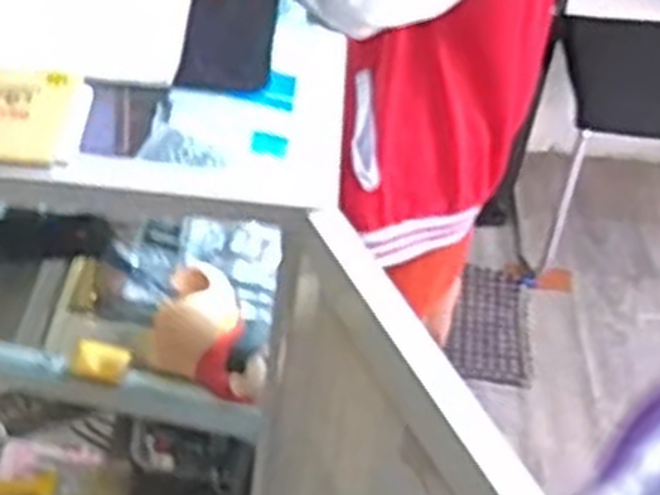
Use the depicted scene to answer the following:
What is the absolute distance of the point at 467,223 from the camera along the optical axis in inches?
53.64

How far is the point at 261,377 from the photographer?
0.898 metres

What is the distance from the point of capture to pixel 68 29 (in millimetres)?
998

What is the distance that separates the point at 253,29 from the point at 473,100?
0.310 metres

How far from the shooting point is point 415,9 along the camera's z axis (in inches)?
39.68

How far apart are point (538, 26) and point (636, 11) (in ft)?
4.090

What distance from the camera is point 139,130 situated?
1.168m

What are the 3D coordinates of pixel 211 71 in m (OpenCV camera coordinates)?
(-0.103, -0.148, 0.897)

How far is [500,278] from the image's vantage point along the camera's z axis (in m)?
2.373

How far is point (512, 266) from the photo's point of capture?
2414mm

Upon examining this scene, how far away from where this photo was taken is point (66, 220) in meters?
1.055

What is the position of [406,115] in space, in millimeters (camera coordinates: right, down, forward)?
(77, -140, 1170)

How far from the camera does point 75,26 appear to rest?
100.2 cm

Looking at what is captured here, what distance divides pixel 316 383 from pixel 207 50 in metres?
0.309

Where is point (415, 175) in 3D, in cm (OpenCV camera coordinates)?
(9.2, -7.9, 122.3)
